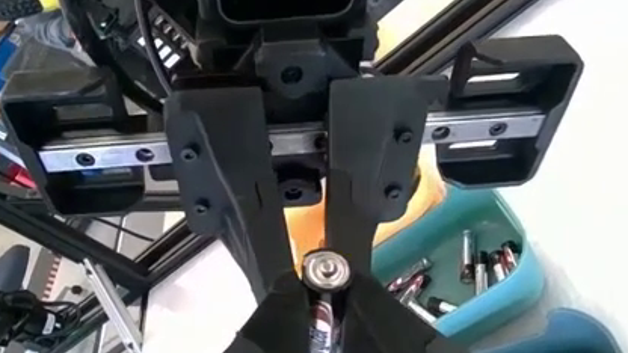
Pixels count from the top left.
depth of the spot at (284, 62)
A rough figure will do. Write numbers in words. -> fifteen centimetres
Which sits closer to the camera, the spot at (100, 349) or the spot at (569, 139), in this frame? -> the spot at (569, 139)
Less than 8 centimetres from the camera: is that where the spot at (334, 320) is? -> no
Quick check: how far is the spot at (569, 139) from the spot at (100, 349)? A rough figure will do. Write numbers in words. -> two hundred sixty-two centimetres
The spot at (420, 74) is how far from the camera? A rough figure will do. Write numbers in words. -> fifty-six centimetres
checking depth order, the spot at (316, 119) or the spot at (589, 115) nearer the camera? -> the spot at (316, 119)
Give the 3D distance separating the spot at (334, 320) and the spot at (284, 62). A rough figure will do. Write numbers in words. -> eight centimetres
Please compute the straight-line distance between the spot at (316, 119) and the spot at (589, 115). A rough figure will do. Write numbers in words. -> thirty-two centimetres
